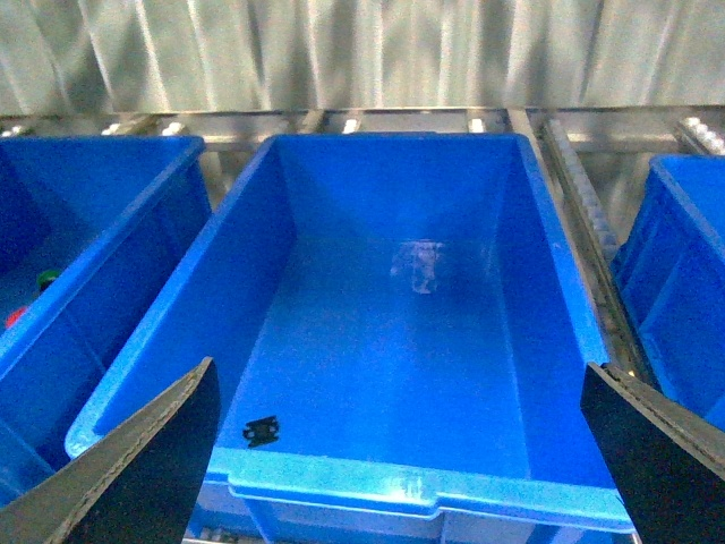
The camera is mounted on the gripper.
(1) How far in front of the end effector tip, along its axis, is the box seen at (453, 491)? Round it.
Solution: The fingertips would draw even with the box seen at (453, 491) after a forward move of 8 centimeters.
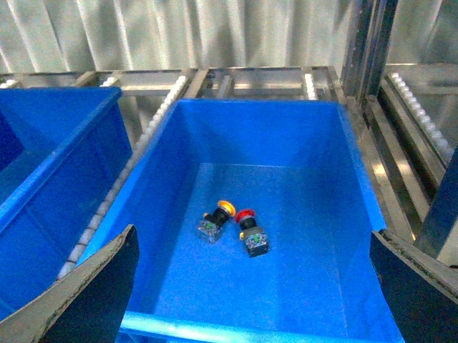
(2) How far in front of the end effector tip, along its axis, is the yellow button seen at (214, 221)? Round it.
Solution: The fingertips would draw even with the yellow button seen at (214, 221) after a forward move of 33 centimeters.
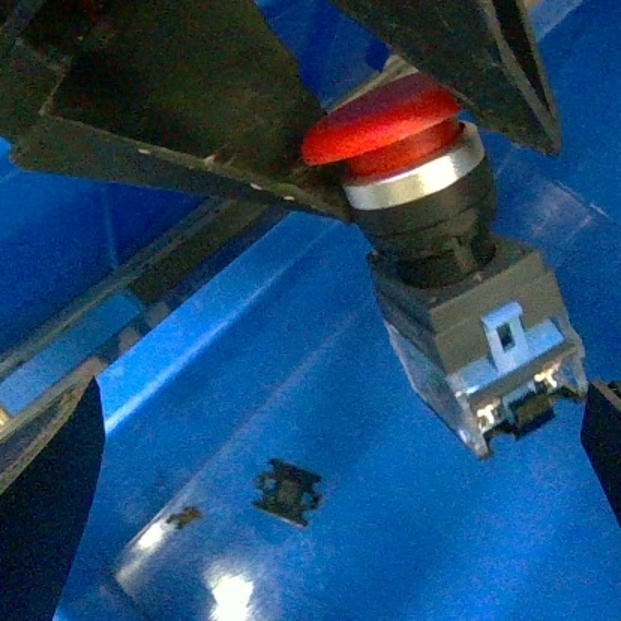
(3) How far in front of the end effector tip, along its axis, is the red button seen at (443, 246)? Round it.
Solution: The fingertips would draw even with the red button seen at (443, 246) after a forward move of 3 centimeters.
